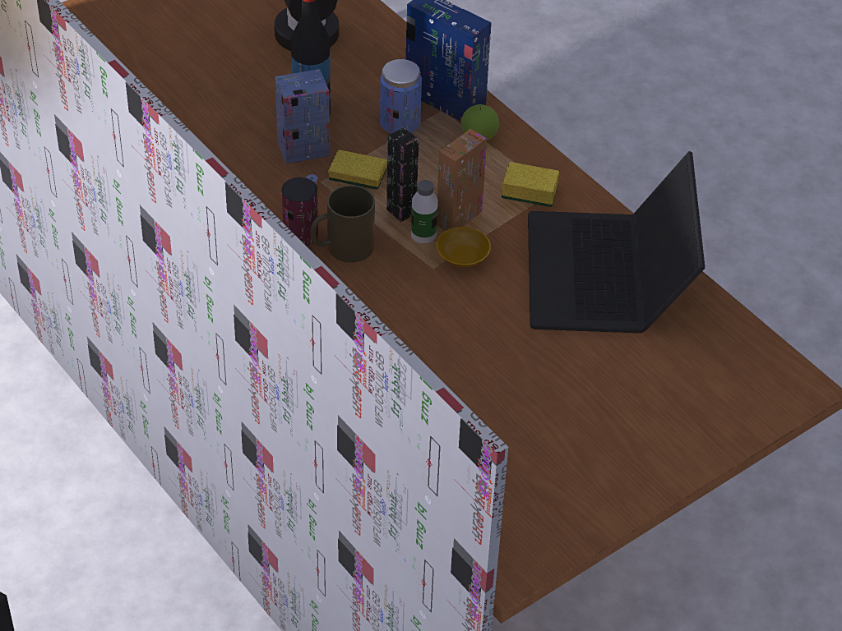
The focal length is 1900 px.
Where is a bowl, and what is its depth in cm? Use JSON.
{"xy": [463, 246], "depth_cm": 356.7}
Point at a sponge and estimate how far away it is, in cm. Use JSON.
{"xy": [358, 169], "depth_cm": 367.6}
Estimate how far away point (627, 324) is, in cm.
342.8
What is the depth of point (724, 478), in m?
3.221
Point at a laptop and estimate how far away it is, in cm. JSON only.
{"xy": [616, 260], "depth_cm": 354.0}
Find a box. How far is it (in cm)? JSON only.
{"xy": [401, 172], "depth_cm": 352.4}
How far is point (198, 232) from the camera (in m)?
3.222
